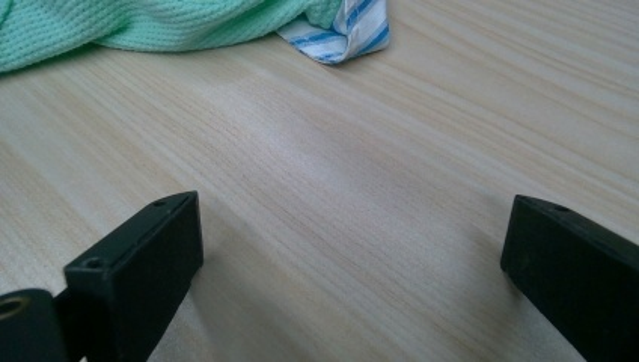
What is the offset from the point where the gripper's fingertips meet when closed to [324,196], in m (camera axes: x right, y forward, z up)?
(-0.007, -0.004, 0.001)

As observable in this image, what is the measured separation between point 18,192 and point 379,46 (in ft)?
0.469

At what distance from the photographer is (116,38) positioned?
13.7cm

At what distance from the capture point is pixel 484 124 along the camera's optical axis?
122mm

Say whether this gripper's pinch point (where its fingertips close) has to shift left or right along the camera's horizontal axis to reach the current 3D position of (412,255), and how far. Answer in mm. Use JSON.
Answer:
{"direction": "right", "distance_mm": 19}

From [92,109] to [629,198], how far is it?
0.636 ft

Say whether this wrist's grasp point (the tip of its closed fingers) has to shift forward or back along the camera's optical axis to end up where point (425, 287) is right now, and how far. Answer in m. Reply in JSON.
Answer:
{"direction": "back", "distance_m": 0.018}

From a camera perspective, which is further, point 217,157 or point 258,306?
point 217,157

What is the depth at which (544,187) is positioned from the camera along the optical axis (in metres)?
0.110

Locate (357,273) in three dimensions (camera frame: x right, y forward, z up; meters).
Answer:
(0.011, 0.097, -0.027)

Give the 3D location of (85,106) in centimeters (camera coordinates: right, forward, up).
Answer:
(-9.1, 12.6, 2.9)

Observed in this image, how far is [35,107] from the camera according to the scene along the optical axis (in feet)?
0.413

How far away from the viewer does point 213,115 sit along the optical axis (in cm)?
12.4

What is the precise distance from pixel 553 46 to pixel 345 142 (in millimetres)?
106

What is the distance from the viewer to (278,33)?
0.144 meters

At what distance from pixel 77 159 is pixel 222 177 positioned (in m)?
0.053

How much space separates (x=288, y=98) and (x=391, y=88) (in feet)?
0.134

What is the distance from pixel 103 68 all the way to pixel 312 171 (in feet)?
0.329

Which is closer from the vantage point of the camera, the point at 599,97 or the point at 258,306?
the point at 258,306

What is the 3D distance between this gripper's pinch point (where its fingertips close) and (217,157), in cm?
4.7

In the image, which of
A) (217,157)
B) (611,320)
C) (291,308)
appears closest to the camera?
(611,320)

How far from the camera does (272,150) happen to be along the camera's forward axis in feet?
0.382

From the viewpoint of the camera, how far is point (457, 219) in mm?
105

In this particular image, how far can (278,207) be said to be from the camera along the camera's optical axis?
4.19 inches

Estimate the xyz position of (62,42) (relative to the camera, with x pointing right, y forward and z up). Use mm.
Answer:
(-104, 132, 56)

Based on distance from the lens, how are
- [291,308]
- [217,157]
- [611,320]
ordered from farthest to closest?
[217,157] → [291,308] → [611,320]

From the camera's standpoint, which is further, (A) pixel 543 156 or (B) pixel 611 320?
(A) pixel 543 156
